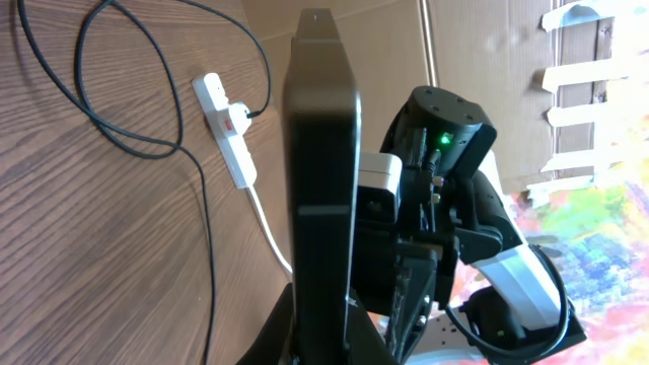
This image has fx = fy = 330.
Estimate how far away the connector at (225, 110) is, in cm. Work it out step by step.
True size ≈ 20.2 cm
Edges: (210, 73), (255, 179)
Size in pixels = √((255 - 210)² + (179 - 73)²) = 115 px
Distance from the camera = focal length · true size / size in pixels = 330 · 20.2 / 115 = 58.0 cm
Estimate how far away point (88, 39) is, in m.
0.347
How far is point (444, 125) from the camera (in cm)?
23.1
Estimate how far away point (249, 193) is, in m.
0.653
